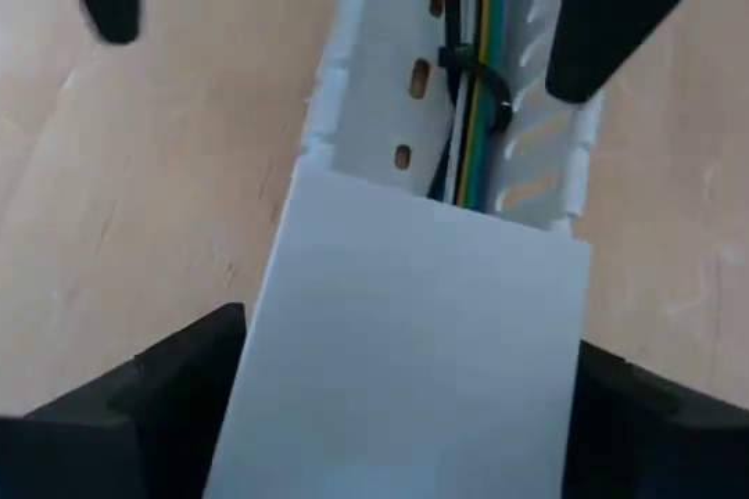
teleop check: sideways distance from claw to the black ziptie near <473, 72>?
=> For the black ziptie near <473, 72>: 3.2 cm to the right.
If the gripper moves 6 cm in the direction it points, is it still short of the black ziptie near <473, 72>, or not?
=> No
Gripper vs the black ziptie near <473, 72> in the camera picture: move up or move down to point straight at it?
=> Shift up.
